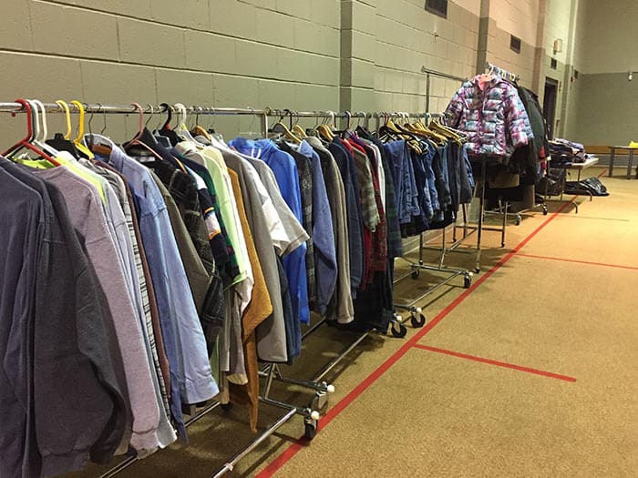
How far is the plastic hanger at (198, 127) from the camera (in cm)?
207.3
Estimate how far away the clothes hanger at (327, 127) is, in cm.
266.2
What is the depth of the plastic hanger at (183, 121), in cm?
196.2
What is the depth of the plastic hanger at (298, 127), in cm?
258.6
